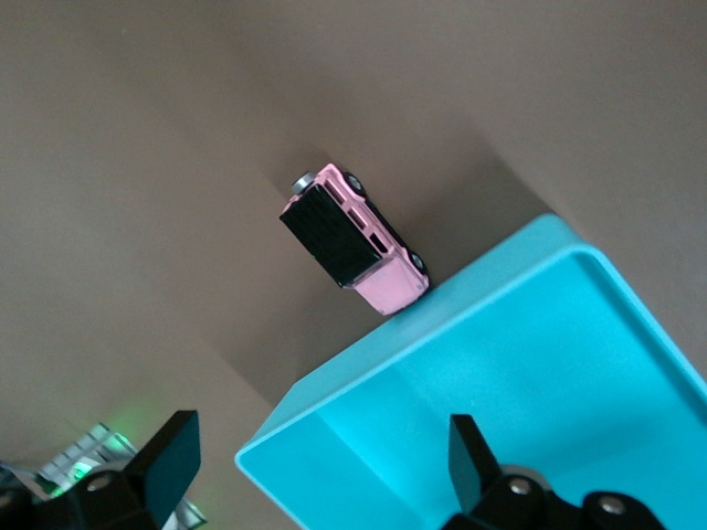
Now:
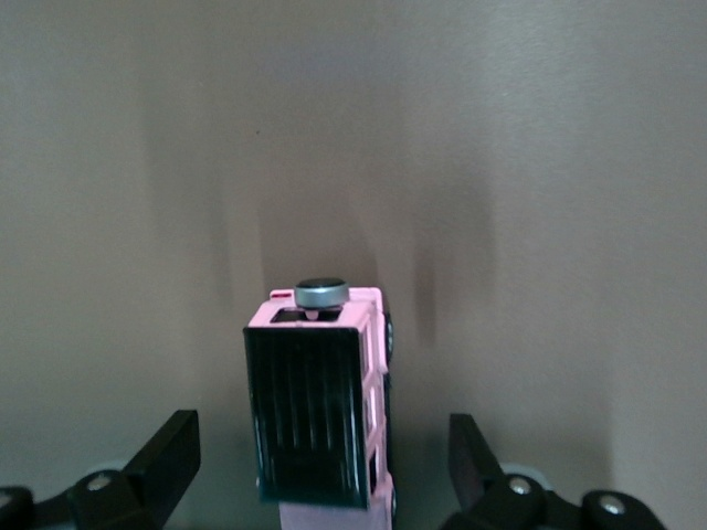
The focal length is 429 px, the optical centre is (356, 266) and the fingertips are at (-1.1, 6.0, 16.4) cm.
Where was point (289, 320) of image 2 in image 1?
[295, 202]
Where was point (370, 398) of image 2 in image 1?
[353, 212]
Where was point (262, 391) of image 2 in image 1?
[304, 238]
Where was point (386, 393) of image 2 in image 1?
[374, 211]
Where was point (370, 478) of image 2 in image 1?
[376, 245]
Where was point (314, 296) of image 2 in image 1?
[300, 184]
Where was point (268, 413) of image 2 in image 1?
[312, 245]
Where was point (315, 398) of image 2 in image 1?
[324, 224]
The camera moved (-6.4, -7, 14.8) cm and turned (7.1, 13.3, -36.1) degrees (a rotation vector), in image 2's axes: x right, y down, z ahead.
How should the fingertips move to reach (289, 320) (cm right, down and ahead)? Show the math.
In image 1: (295, 202)
Lens distortion: small
Corrected for the turn = (295, 202) rotated by (-7.1, -13.3, 36.1) degrees = (233, 195)
Disparity in y = 195 - 320 = -125 px
Pixels from centre = 195 - 266 = -71 px
Depth = (focal length · move down - pixels from centre · move ahead) / disparity = (429 · (-7) - (-71) · 14.8) / (-125) = (-3003 - (-1050.8)) / (-125) = -1952.2 / (-125) = 15.6 cm
Right of the camera = (x - centre x) · depth / focal length = (289 - 356) · 15.6 / 429 = -2.4 cm
Down from the camera = (y - centre y) · depth / focal length = (320 - 266) · 15.6 / 429 = 2.0 cm
Offset = (right, down, depth) - fingertips = (-2.4, 2.0, 15.6) - (-1.1, 6.0, 16.4) = (-1.3, -4.0, -0.8) cm
Between the fingers? no
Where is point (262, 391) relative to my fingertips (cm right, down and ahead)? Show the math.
In image 1: (304, 238)
Lens distortion: small
Corrected for the turn = (304, 238) rotated by (-7.1, -13.3, 36.1) degrees = (217, 230)
Disparity in y = 230 - 391 = -161 px
Pixels from centre = 230 - 266 = -36 px
Depth = (focal length · move down - pixels from centre · move ahead) / disparity = (429 · (-7) - (-36) · 14.8) / (-161) = (-3003 - (-532.8)) / (-161) = -2470.2 / (-161) = 15.3 cm
Right of the camera = (x - centre x) · depth / focal length = (262 - 356) · 15.3 / 429 = -3.4 cm
Down from the camera = (y - centre y) · depth / focal length = (391 - 266) · 15.3 / 429 = 4.5 cm
Offset = (right, down, depth) - fingertips = (-3.4, 4.5, 15.3) - (-1.1, 6.0, 16.4) = (-2.3, -1.5, -1.1) cm
Between the fingers? maybe
